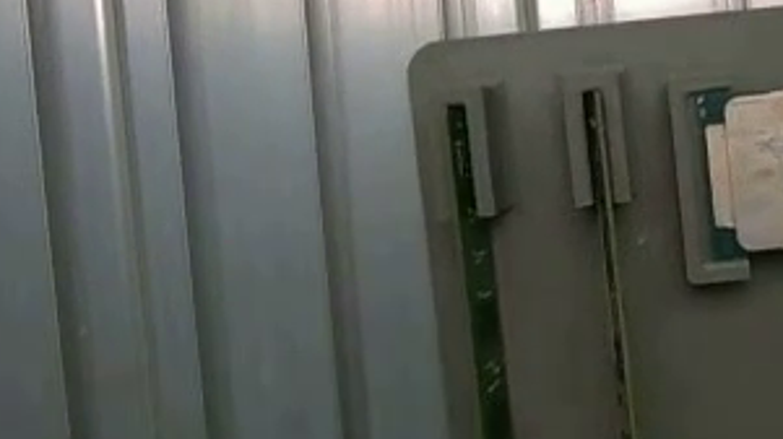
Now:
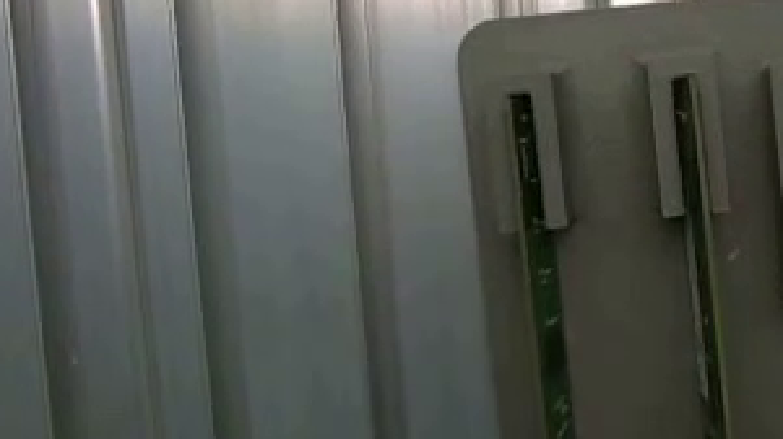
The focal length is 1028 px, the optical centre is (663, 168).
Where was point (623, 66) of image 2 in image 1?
[545, 79]
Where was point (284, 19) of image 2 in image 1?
[262, 41]
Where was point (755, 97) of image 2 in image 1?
[657, 106]
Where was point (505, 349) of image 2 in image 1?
[449, 319]
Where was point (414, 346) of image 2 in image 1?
[372, 317]
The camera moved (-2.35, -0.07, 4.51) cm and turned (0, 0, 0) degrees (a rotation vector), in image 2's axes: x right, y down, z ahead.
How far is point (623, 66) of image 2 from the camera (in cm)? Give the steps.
Match in image 1: (545, 79)
Lens distortion: small
Corrected for the turn = (545, 79) rotated by (0, 0, 0) degrees = (545, 79)
Shift in x = 545 - 623 = -78 px
Pixels from centre = 545 - 663 = -118 px
Depth = (focal length * move right - pixels from centre * move ahead) / shift = (1028 * (-2.35) - (-118) * 4.51) / (-78) = (-2415.8 - (-532.18)) / (-78) = -1883.62 / (-78) = 24.1 cm
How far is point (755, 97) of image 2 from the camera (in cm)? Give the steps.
Match in image 1: (657, 106)
Lens distortion: small
Corrected for the turn = (657, 106) rotated by (0, 0, 0) degrees = (657, 106)
Shift in x = 657 - 755 = -98 px
Pixels from centre = 657 - 663 = -6 px
Depth = (focal length * move right - pixels from centre * move ahead) / shift = (1028 * (-2.35) - (-6) * 4.51) / (-98) = (-2415.8 - (-27.06)) / (-98) = -2388.74 / (-98) = 24.4 cm
